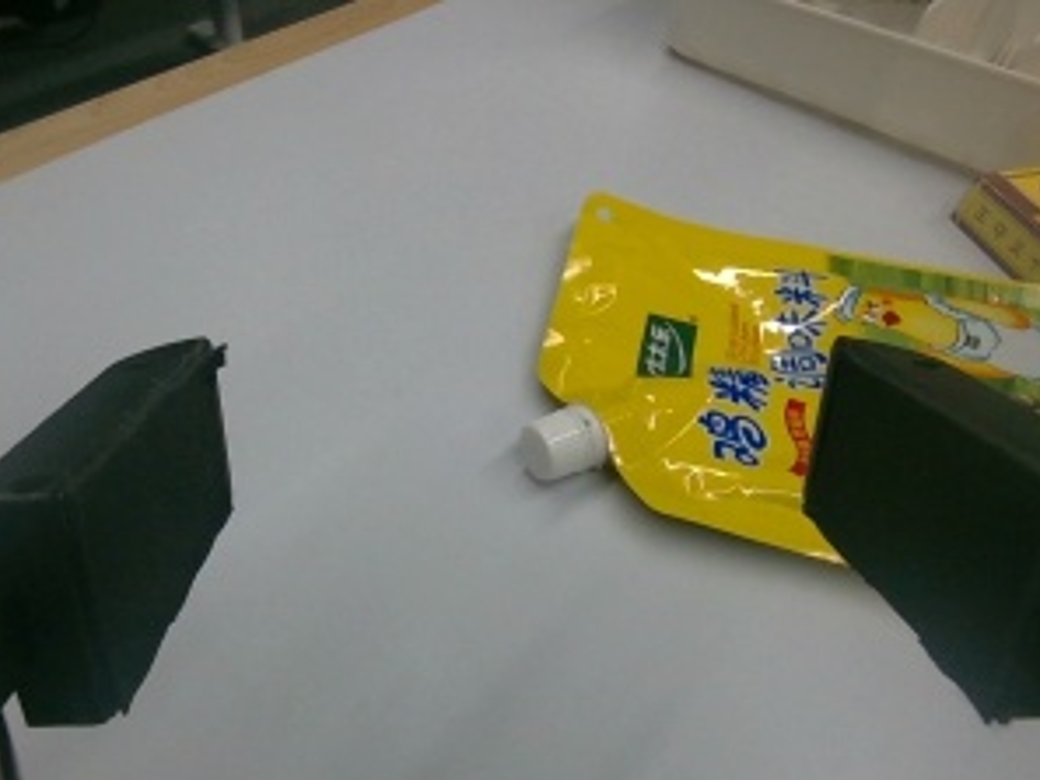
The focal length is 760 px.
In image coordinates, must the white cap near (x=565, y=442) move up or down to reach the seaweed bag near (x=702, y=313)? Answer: up
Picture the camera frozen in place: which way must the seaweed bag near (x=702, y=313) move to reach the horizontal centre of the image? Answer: left
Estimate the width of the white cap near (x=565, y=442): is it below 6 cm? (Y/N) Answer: Y
